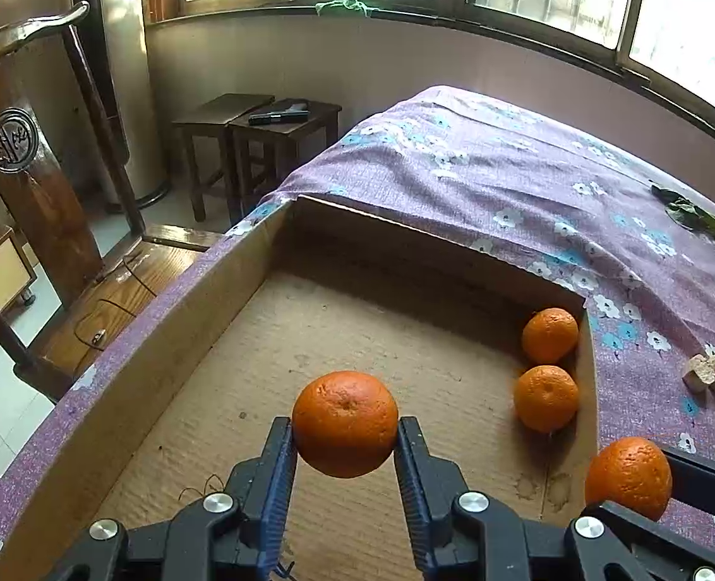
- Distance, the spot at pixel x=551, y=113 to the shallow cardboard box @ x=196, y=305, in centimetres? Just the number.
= 131.3
